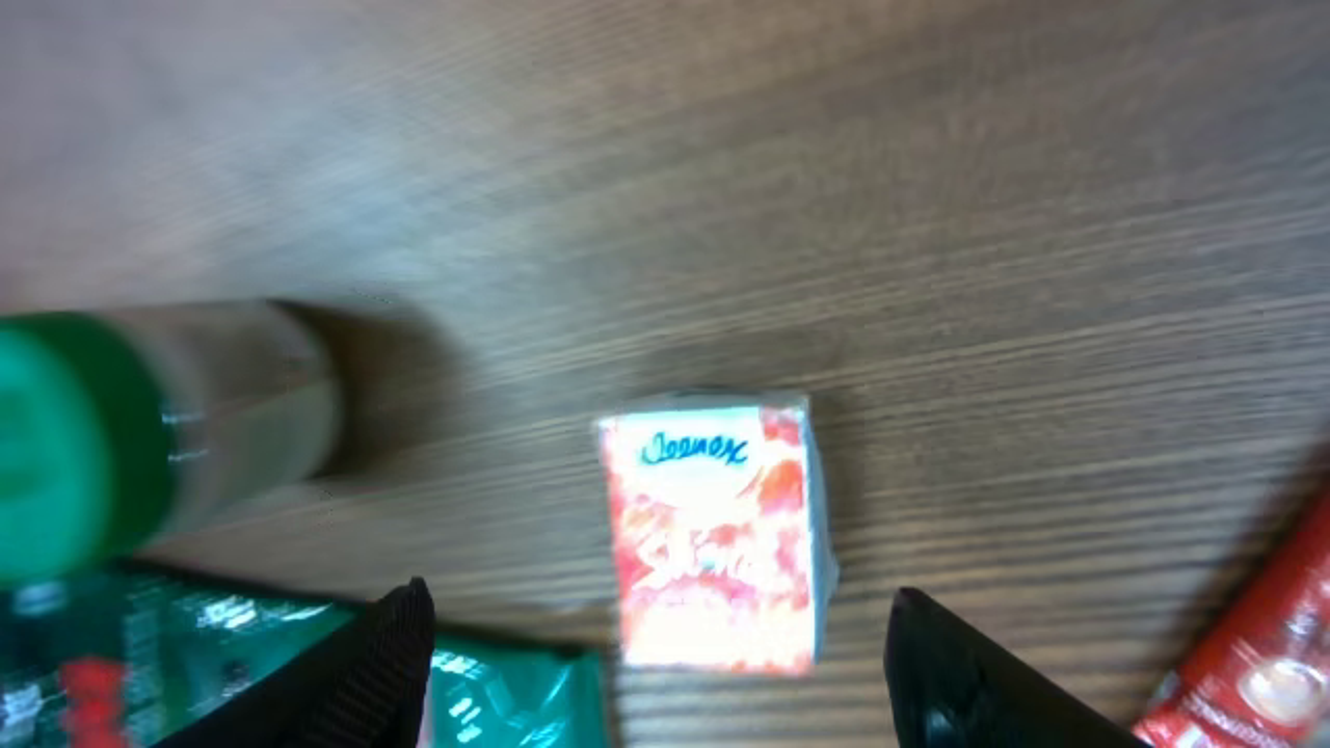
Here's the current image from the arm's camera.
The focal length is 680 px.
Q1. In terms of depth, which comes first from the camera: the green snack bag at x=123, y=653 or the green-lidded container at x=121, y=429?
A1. The green-lidded container

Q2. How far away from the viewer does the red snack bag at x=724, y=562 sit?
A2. Roughly 6.7 inches

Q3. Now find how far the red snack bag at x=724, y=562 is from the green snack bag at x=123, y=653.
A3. Roughly 10.3 inches

